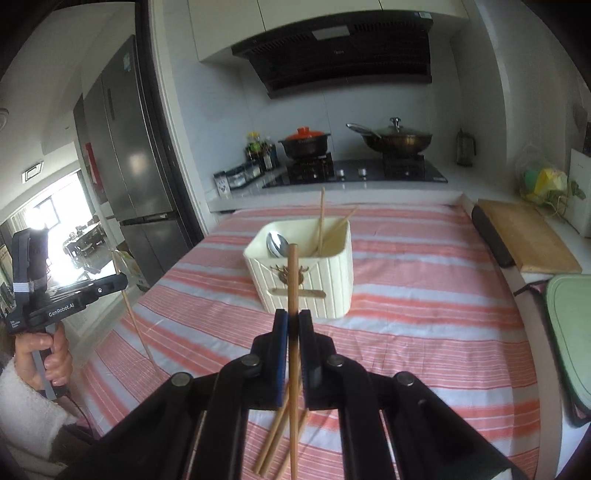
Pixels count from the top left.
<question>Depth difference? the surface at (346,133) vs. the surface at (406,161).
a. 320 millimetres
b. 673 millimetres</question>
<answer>a</answer>
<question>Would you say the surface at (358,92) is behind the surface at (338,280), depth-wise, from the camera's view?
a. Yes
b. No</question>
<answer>a</answer>
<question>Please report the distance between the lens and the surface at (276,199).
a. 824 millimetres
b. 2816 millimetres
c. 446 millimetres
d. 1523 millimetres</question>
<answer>a</answer>
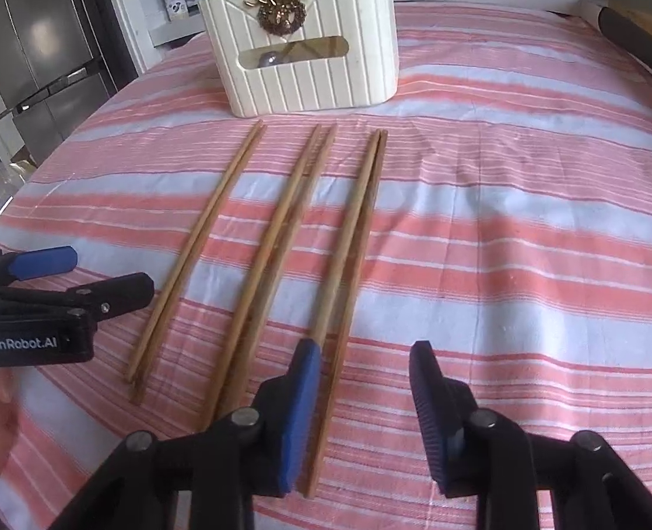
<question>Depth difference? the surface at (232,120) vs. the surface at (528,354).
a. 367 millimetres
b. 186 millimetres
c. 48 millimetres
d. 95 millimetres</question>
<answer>b</answer>
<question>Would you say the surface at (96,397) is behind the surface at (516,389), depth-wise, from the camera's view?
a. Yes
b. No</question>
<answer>a</answer>
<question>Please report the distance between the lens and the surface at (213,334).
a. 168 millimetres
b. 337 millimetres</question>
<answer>a</answer>
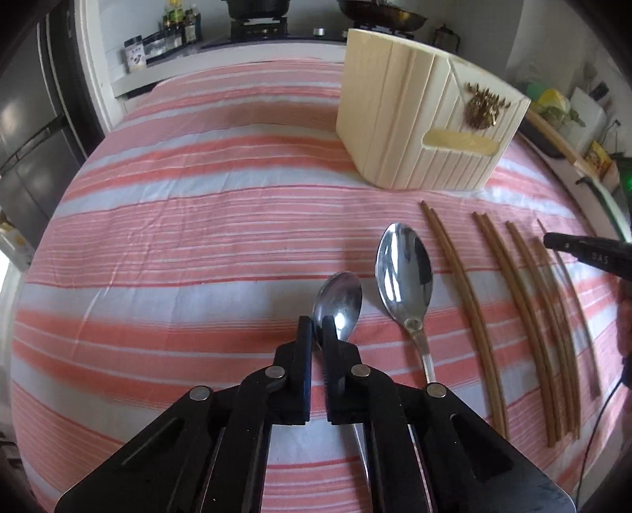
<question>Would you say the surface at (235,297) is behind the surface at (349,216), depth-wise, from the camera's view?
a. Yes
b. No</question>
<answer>b</answer>
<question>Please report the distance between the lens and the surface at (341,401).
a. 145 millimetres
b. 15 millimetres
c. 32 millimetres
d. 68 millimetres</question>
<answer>d</answer>
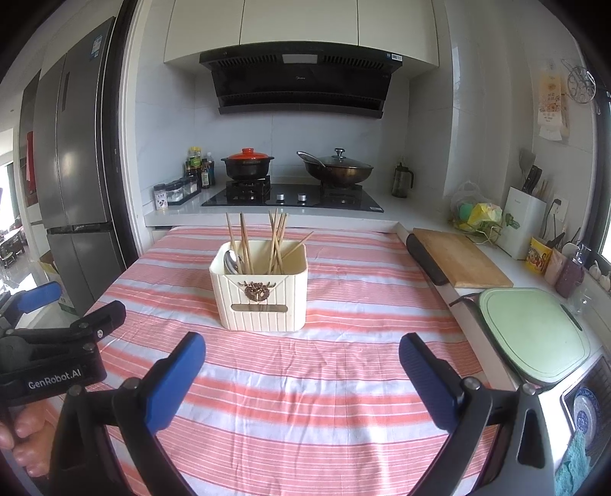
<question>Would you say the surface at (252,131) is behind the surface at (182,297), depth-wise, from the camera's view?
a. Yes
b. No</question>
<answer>a</answer>
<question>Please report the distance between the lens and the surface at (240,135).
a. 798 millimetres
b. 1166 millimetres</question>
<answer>b</answer>
